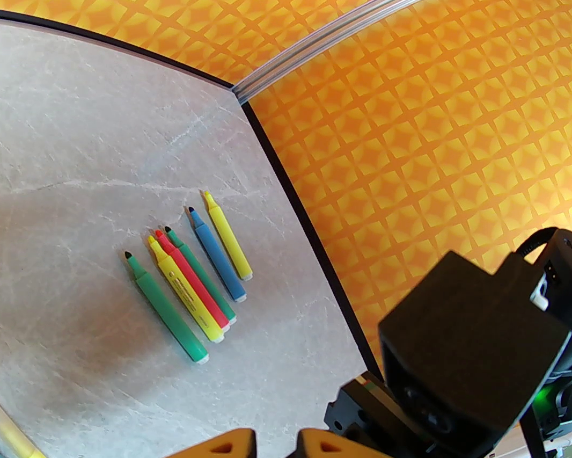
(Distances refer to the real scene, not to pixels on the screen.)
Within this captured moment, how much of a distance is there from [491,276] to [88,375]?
25.3cm

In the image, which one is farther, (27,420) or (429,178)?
(429,178)

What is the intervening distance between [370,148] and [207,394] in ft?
1.843

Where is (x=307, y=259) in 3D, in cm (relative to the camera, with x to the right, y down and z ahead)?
(3.9, 5.4, 63.9)

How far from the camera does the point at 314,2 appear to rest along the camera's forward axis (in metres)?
0.583

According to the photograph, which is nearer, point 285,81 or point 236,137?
point 236,137

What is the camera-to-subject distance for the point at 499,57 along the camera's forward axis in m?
0.570

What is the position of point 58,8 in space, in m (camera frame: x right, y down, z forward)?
(-0.288, -0.298, 0.320)

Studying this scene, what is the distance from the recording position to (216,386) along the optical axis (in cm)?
31.9

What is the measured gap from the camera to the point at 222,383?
32.7 cm

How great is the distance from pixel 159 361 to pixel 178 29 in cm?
50.1

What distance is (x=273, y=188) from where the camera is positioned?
65.0 centimetres

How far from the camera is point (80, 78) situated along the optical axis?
33.7 cm

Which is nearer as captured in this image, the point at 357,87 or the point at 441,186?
the point at 441,186

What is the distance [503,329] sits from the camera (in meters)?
0.068

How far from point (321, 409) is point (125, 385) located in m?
0.306

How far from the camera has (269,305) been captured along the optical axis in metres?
0.464

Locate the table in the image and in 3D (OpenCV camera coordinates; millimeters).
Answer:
[32, 130], at (-228, -96, 255)
